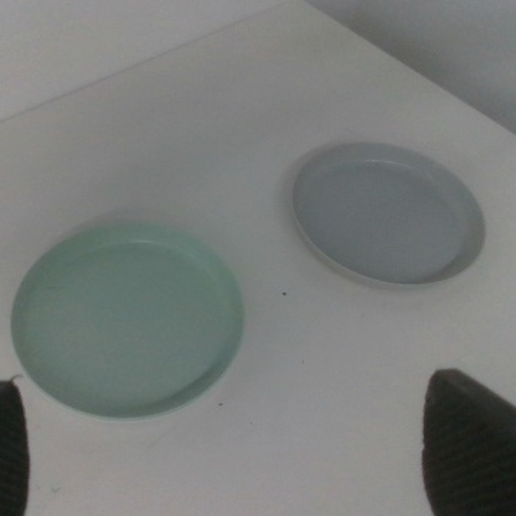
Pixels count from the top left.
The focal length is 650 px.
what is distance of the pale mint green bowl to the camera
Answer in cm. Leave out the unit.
56.1
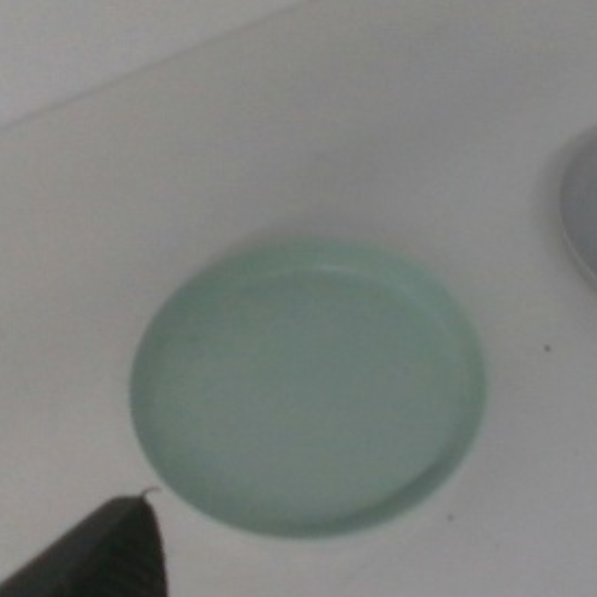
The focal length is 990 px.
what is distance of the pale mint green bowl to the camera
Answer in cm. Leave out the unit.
57.0
